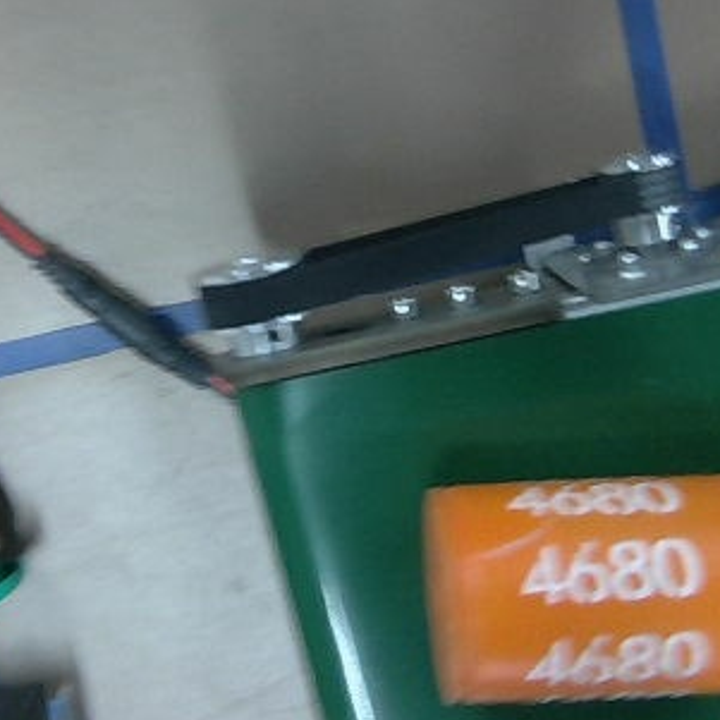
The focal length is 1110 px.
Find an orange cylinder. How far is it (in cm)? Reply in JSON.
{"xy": [635, 587], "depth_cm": 23.5}
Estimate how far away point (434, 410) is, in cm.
25.7
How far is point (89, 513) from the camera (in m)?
0.34
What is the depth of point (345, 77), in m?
0.31
